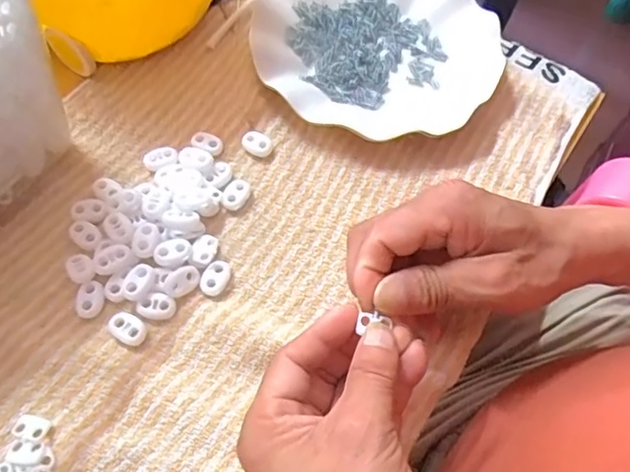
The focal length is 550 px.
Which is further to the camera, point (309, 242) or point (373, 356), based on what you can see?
point (309, 242)

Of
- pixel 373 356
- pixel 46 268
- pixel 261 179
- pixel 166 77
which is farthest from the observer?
pixel 166 77

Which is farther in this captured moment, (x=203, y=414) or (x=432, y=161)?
(x=432, y=161)

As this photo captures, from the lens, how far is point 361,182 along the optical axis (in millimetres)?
367

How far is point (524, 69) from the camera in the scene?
430mm

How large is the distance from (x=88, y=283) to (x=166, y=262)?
46 mm

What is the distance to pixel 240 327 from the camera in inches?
12.21

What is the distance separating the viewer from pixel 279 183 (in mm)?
365

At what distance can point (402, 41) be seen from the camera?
430mm

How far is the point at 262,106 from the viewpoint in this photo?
39.2 centimetres

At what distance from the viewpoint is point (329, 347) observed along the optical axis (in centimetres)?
27.0

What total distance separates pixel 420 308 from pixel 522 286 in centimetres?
5.0

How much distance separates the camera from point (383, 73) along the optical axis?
411 mm

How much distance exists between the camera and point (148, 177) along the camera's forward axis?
0.363 meters

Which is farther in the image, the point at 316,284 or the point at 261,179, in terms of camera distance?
the point at 261,179

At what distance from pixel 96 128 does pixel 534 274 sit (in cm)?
29.8

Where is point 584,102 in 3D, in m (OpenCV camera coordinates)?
(0.205, -0.101, 0.416)

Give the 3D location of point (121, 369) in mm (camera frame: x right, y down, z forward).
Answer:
(-106, 73, 299)

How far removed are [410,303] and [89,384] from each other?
0.583 ft

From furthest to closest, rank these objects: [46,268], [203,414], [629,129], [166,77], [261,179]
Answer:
[629,129] > [166,77] > [261,179] > [46,268] > [203,414]

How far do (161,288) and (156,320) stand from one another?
0.019 meters

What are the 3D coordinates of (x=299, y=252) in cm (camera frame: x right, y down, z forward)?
(-1.0, 1.1, 34.2)

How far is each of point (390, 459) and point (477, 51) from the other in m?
0.317
